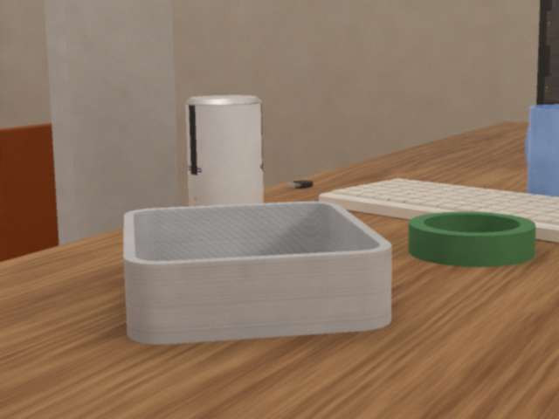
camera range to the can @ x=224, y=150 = 30.3 inches
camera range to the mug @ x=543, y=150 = 35.3 inches
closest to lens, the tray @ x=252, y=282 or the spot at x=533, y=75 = The tray @ x=252, y=282
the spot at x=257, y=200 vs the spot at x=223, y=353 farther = The spot at x=257, y=200
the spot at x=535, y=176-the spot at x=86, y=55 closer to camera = The spot at x=535, y=176
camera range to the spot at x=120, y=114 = 88.2 inches
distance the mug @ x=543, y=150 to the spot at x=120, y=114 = 59.2 inches
